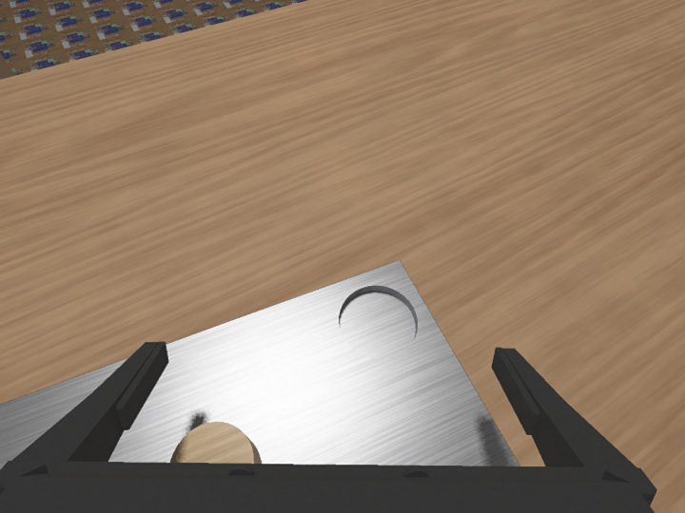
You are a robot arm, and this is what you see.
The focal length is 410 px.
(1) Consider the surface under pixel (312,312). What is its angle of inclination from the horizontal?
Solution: 0 degrees.
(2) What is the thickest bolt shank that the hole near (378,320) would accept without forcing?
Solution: 36 millimeters.
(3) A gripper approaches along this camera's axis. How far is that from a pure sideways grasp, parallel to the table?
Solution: 58 degrees.
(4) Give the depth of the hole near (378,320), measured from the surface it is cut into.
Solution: 6 millimeters.
